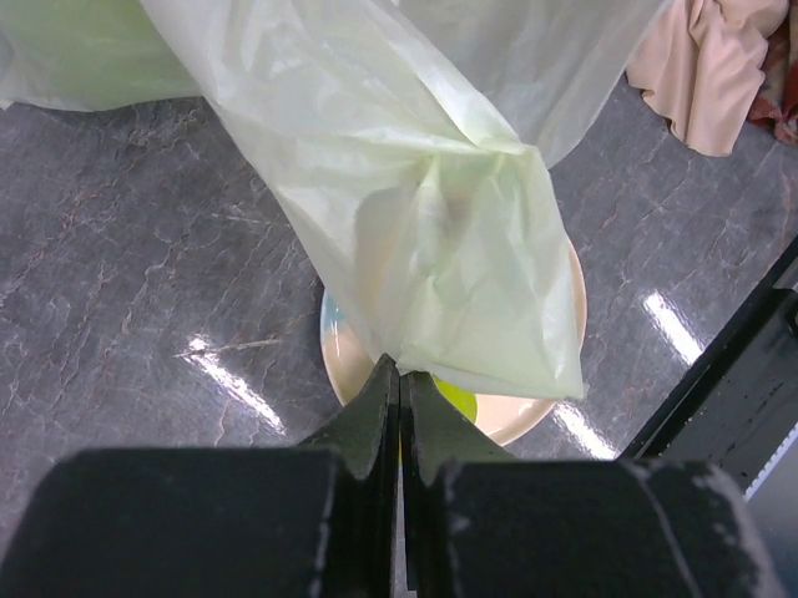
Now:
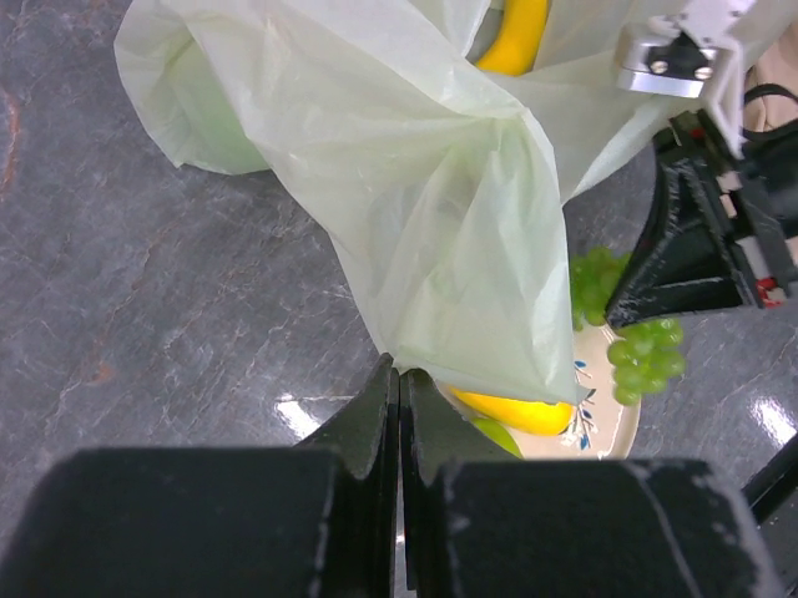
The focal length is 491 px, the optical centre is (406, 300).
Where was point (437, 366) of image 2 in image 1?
moved
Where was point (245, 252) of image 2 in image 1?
[93, 168]
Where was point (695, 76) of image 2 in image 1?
moved
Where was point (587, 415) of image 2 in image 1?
hidden
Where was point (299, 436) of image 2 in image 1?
[205, 396]
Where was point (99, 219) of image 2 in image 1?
out of view
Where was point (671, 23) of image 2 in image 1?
out of view
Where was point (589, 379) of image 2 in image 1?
hidden
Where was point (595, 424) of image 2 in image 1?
hidden
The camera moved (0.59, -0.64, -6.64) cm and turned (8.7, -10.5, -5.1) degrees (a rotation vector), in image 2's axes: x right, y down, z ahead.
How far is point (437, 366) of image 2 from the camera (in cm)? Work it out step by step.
Match in image 1: it moved, so can't triangulate
Depth ≈ 12.2 cm
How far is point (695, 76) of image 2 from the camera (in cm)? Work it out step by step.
Match in image 1: it moved, so can't triangulate
Depth ≈ 22.3 cm
